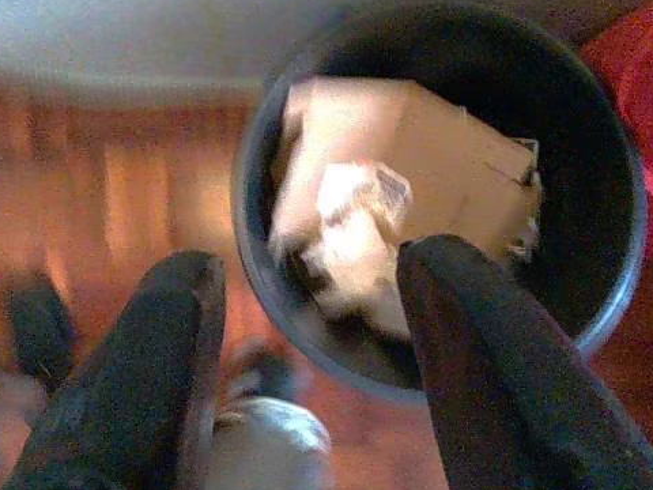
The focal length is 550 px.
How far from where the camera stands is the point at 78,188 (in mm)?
641

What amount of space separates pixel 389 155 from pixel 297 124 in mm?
69

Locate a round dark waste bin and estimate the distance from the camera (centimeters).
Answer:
(445, 187), 39.3 centimeters

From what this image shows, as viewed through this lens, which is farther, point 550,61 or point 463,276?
point 550,61

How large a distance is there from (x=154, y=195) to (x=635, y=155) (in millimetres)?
493

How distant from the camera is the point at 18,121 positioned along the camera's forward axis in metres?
0.638

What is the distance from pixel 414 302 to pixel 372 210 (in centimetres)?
29.2

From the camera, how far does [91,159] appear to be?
2.092 ft

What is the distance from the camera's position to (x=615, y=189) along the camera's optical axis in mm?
357

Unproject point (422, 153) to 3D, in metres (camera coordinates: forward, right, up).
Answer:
(0.389, 0.068, 0.065)

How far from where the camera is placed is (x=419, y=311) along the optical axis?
9.6cm

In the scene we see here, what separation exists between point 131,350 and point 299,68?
12.73 inches

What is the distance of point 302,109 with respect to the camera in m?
0.372

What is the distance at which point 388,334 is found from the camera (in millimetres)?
398

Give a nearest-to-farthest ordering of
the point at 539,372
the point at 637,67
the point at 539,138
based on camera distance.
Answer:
the point at 539,372
the point at 637,67
the point at 539,138

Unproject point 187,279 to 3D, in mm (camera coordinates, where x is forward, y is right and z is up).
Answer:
(80, -21, -5)

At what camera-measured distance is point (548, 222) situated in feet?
1.347

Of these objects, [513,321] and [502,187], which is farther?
[502,187]
